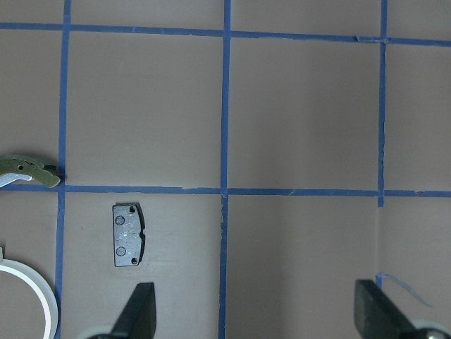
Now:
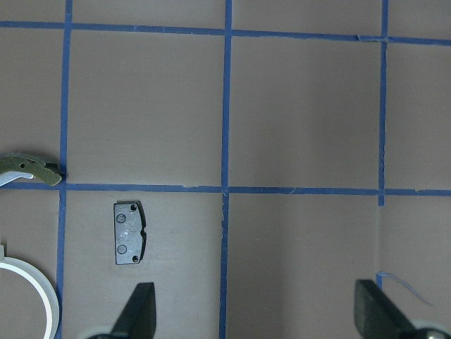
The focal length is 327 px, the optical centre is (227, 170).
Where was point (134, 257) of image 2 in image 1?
[133, 259]
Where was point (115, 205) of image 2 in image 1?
[113, 207]
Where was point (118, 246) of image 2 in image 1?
[116, 248]
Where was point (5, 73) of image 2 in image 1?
[3, 75]
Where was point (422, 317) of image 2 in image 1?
[422, 317]
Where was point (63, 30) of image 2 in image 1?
[61, 32]
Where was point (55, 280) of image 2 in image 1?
[53, 282]
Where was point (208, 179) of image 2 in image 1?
[208, 181]
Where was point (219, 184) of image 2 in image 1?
[218, 186]
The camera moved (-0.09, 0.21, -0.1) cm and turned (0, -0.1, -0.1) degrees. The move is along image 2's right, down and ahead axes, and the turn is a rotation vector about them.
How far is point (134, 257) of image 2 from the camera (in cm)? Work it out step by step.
Same point in image 1: (133, 259)
Lens distortion: small
With the camera's turn undone = (133, 259) rotated by (0, 0.1, 0.1) degrees = (133, 259)
Shift in y = 259 - 257 = 2 px, too small to triangulate
Depth by eye ≈ 47.7 cm
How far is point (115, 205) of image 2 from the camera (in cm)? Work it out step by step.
Same point in image 1: (113, 207)
Lens distortion: small
With the camera's turn undone = (113, 207) rotated by (0, 0.1, 0.1) degrees = (114, 207)
Shift in y = 207 - 205 = 2 px, too small to triangulate
Depth by eye ≈ 47.5 cm
